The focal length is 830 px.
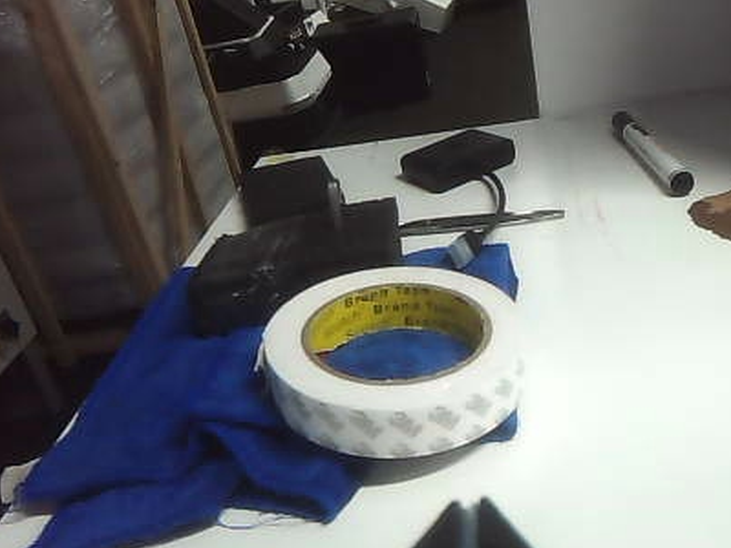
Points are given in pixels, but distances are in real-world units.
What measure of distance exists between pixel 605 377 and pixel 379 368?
0.334 feet

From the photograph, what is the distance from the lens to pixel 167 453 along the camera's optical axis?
350 mm

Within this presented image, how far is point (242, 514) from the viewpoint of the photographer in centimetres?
33.4

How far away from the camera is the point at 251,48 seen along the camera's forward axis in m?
2.725

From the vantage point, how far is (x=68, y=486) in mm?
356

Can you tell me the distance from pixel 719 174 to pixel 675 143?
6.3 cm

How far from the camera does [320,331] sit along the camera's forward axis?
1.204ft

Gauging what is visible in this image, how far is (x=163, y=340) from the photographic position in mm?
432

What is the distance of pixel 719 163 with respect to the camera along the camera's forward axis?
0.529 meters

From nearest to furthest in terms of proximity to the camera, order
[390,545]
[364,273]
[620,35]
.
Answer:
[390,545] → [364,273] → [620,35]

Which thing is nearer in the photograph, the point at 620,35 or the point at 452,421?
the point at 452,421

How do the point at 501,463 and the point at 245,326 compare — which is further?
the point at 245,326

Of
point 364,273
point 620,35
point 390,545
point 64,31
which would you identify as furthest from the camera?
point 64,31

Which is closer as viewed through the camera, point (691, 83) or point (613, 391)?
point (613, 391)

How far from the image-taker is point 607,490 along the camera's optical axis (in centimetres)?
29.9

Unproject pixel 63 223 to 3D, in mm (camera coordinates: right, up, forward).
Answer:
(-696, 113, 2049)

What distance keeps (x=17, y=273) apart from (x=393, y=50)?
1.789 metres

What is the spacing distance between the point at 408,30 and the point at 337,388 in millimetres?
3085

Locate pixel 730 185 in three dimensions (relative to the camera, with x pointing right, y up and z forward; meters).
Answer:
(0.225, 0.056, 0.496)

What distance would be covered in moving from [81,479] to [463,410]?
0.163m

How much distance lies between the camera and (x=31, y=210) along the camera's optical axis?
2.036 metres

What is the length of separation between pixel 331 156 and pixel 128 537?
16.51 inches

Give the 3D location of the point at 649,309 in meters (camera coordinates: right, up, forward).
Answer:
(0.141, -0.017, 0.398)
